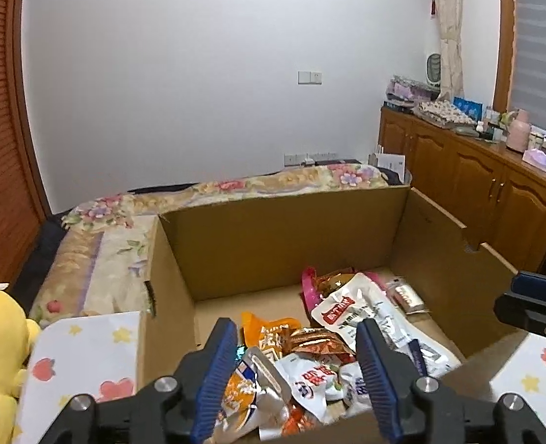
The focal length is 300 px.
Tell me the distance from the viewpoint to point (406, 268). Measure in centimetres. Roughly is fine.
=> 37 centimetres or so.
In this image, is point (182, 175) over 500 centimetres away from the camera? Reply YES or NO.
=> NO
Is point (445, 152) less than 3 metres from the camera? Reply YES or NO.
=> YES
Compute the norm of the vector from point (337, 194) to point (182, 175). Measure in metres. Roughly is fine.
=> Somewhere around 1.85 metres.
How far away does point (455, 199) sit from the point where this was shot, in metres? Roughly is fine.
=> Maybe 1.50 metres.
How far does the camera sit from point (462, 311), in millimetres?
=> 268 millimetres.
